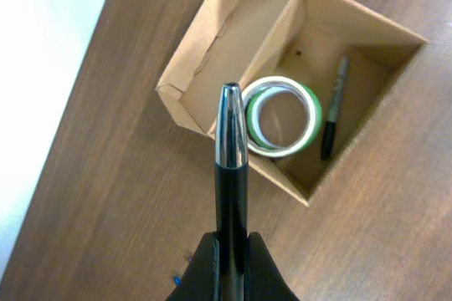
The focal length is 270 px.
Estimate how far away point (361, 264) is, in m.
0.360
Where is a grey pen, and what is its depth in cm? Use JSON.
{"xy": [231, 167], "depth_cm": 8.1}
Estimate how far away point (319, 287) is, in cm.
37.6
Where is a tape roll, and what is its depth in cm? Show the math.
Pixel: (270, 86)
Endpoints: (278, 76), (288, 155)
Span in pixels = √((288 − 278)² + (155 − 76)²) = 80 px
Physical span ≈ 8.8 cm
Distance = focal length × physical span ÷ span in pixels = 270 × 8.8 ÷ 80 = 29.7 cm
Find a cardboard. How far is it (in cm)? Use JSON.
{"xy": [254, 38], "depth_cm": 30.0}
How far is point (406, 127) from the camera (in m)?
0.339
